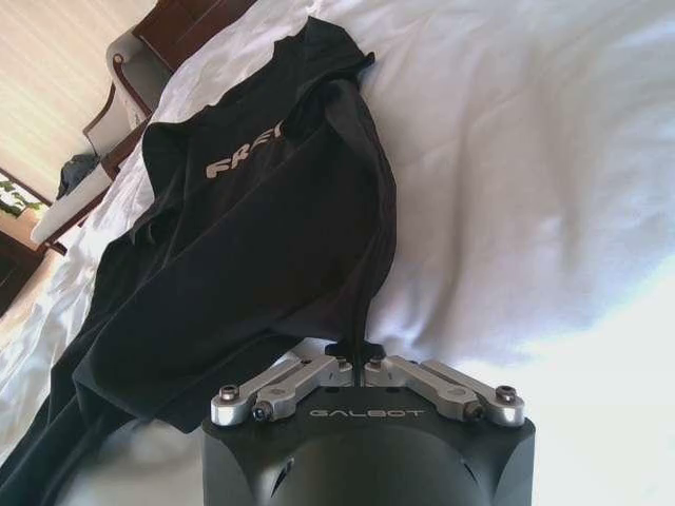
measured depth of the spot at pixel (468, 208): 10 inches
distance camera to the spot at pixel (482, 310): 8 inches
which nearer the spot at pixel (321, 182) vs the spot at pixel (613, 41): the spot at pixel (613, 41)
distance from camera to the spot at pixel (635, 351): 6 inches
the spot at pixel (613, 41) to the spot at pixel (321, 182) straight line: 8 inches
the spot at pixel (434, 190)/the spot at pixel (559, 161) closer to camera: the spot at pixel (559, 161)
